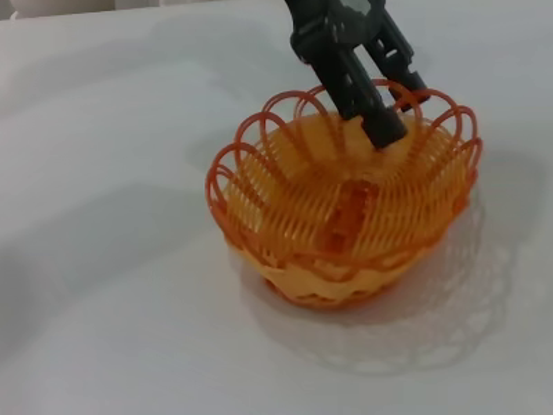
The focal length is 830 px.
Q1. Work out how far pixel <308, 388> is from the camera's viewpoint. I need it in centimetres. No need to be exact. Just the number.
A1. 34

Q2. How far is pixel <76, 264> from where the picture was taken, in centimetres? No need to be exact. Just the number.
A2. 41

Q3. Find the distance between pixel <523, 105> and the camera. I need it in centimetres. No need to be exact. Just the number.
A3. 56

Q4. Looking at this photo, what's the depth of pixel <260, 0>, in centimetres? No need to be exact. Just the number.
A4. 73

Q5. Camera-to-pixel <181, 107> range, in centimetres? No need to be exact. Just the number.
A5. 56

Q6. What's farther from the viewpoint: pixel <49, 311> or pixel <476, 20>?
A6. pixel <476, 20>

